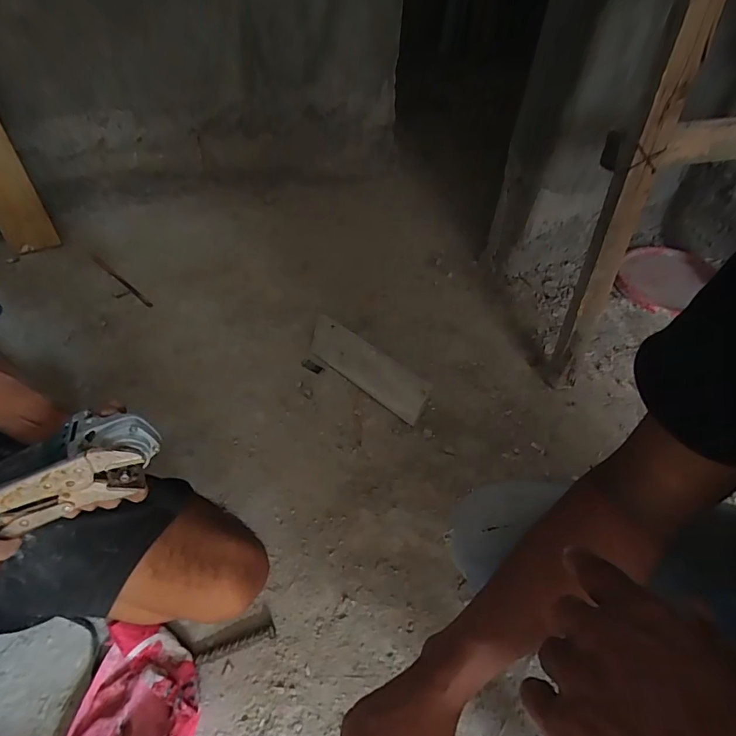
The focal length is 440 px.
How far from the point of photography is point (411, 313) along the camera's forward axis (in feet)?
3.845

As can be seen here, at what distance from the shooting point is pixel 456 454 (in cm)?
87.0

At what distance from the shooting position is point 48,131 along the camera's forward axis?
126.8 centimetres

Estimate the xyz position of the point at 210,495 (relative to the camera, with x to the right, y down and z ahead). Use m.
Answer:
(-0.280, 0.226, 0.775)

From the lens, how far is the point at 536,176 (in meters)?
1.089

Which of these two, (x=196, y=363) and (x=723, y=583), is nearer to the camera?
(x=723, y=583)

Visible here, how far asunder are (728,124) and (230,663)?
45.54 inches

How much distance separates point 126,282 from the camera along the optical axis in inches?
46.85

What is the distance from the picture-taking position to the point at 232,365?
39.49 inches

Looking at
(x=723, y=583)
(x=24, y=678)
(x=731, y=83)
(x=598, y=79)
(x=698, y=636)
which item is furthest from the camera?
(x=731, y=83)

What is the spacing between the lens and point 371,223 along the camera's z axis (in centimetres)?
135.6

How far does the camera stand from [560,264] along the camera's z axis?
1347 millimetres

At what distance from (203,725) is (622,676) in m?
0.604

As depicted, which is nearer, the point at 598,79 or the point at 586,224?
the point at 598,79

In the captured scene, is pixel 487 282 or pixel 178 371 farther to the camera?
pixel 487 282

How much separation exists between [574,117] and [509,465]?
0.778 m

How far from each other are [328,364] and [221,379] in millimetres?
241

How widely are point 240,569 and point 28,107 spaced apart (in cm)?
144.9

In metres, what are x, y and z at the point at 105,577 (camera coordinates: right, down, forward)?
(-0.274, 0.219, 0.456)

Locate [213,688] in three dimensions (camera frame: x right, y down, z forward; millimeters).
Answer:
(-208, 433, 588)

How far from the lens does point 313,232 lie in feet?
4.595

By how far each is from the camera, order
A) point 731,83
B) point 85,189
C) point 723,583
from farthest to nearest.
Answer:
point 85,189
point 731,83
point 723,583

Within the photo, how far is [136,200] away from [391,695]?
1618 mm
